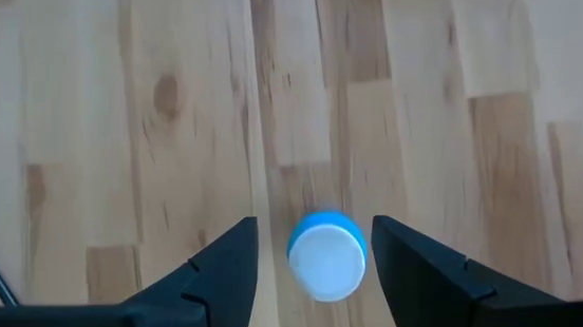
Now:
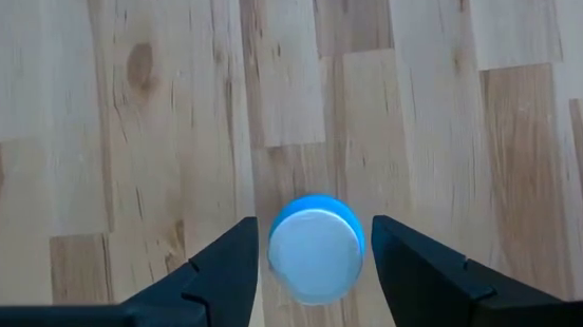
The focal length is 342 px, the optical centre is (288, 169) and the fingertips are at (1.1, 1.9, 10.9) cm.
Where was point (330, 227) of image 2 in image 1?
[338, 239]
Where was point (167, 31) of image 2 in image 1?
[190, 64]
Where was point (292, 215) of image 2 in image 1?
[304, 230]
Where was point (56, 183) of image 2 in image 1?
[91, 199]
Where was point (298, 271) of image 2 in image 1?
[312, 275]
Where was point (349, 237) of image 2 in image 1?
[354, 248]
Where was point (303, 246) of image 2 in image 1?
[320, 254]
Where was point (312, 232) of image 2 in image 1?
[326, 243]
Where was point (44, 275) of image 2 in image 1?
[81, 283]
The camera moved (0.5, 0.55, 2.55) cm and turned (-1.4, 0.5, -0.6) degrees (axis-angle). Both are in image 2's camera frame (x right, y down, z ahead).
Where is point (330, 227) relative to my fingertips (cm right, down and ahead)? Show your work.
Match in image 1: (338, 239)
Lens distortion: small
Corrected for the turn = (338, 239) rotated by (1.4, -0.5, 0.6) degrees = (334, 231)
Shift in x = 334 − 330 = 4 px, too small to triangulate
Estimated depth ≈ 9.4 cm
Right of the camera = (x − centre x) × depth ÷ focal length = (330 − 288) × 9.4 ÷ 342 = 1.2 cm
Down from the camera = (y − centre y) × depth ÷ focal length = (227 − 169) × 9.4 ÷ 342 = 1.6 cm
From the fingertips = (right, down, depth) − fingertips = (1.2, 1.6, 9.4) − (1.1, 1.9, 10.9) = (0.1, -0.3, -1.5) cm
Between the fingers? yes
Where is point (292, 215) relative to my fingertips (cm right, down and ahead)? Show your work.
Match in image 1: (304, 230)
Lens distortion: small, but the point shifts too little to triangulate reliably
Estimated depth ≈ 9.7 cm
Right of the camera = (x − centre x) × depth ÷ focal length = (292 − 288) × 9.7 ÷ 342 = 0.1 cm
Down from the camera = (y − centre y) × depth ÷ focal length = (215 − 169) × 9.7 ÷ 342 = 1.3 cm
From the fingertips = (right, down, depth) − fingertips = (0.1, 1.3, 9.7) − (1.1, 1.9, 10.9) = (-1.0, -0.6, -1.2) cm
Between the fingers? yes
